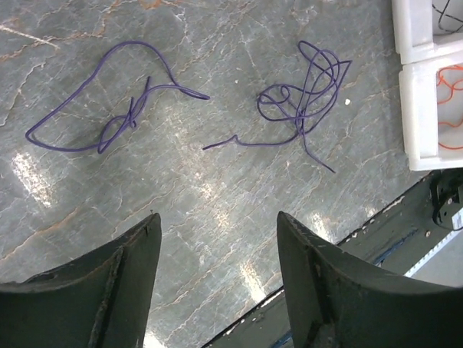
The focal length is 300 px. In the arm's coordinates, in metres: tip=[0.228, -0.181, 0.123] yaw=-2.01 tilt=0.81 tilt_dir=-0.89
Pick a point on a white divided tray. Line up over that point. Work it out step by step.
White divided tray: pixel (421, 94)
Spot straight below the gripper: (163, 185)
Offset right in the image ≈ 0.266 m
Offset up in the image ≈ 0.082 m
Image right, in the arm's axes = (cos(yaw), sin(yaw)) = (cos(-2.01), sin(-2.01)) = (-0.425, -0.905)
Image up, in the arm's axes = (-sin(yaw), cos(yaw)) = (0.905, -0.425)
Move = offset right · image right + offset up · image up = 0.266 · (-0.425, -0.905) + 0.082 · (0.905, -0.425) = (-0.039, -0.276) m
New position = tip + move = (0.228, -0.181) + (-0.039, -0.276) = (0.189, -0.457) m
Length of the move = √((-0.039)² + (-0.276)²) = 0.279 m
Lined up already (within 0.02 m)? 0.279 ≥ 0.02, so no
